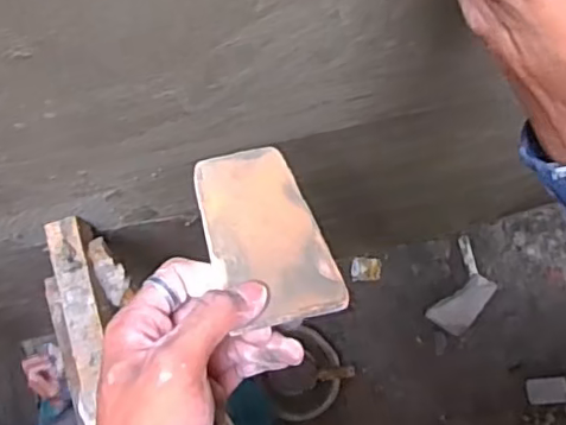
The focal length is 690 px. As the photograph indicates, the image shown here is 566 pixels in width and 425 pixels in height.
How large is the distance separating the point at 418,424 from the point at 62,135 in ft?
5.44

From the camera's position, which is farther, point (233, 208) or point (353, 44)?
point (353, 44)

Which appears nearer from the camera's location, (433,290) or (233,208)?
(233,208)

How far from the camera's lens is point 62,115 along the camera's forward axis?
479 mm

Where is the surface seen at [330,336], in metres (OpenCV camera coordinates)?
(0.140, 0.365, 2.025)

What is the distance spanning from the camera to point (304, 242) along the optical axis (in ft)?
1.24

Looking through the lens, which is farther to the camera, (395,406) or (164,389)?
(395,406)

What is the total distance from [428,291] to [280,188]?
167.6 centimetres

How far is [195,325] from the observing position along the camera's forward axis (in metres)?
0.32

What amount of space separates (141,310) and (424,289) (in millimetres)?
1724

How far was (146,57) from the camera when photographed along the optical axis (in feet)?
1.41

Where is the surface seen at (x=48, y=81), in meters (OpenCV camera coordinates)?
(-0.148, -0.082, 0.427)

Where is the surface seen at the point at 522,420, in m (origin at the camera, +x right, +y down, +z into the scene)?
(0.668, 0.581, 1.934)

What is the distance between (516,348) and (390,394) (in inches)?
15.02

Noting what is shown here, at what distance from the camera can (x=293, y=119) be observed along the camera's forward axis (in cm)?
62.5

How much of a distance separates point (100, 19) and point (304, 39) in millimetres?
149

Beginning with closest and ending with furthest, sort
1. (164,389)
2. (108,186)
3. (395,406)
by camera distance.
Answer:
(164,389), (108,186), (395,406)

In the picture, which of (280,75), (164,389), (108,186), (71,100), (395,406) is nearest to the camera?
(164,389)

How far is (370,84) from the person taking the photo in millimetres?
582

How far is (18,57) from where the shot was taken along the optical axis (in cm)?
38.2

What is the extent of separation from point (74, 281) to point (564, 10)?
62.5 centimetres

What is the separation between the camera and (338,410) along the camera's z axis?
6.355 ft

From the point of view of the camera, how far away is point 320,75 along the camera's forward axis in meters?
0.54
